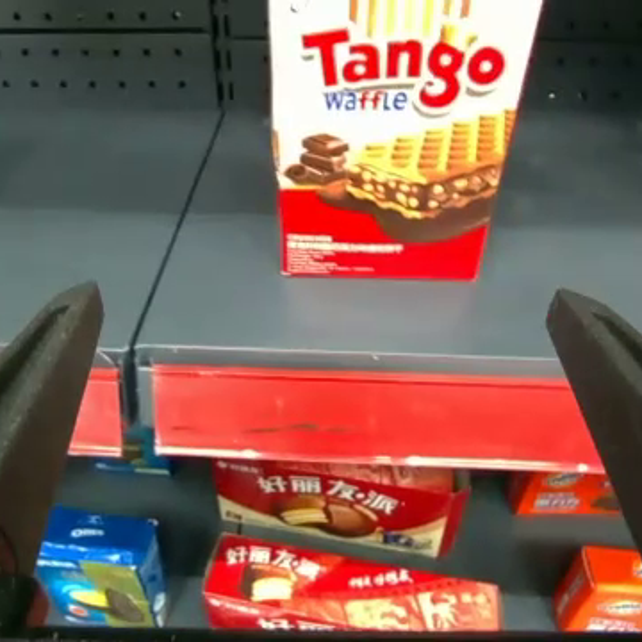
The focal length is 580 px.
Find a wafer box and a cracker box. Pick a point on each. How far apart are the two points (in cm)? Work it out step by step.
Wafer box: pixel (387, 507), depth ≈ 58.3 cm
Cracker box: pixel (395, 72), depth ≈ 23.4 cm
Offset across the image ≈ 29.2 cm
Depth offset = 58.3 - 23.4 = 34.9 cm
Straight-line distance = √(offset across the image² + depth offset²) = √(29.2² + 34.9²) = 45.5 cm
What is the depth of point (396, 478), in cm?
56.0
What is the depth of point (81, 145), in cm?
43.7
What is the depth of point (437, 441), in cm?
25.4
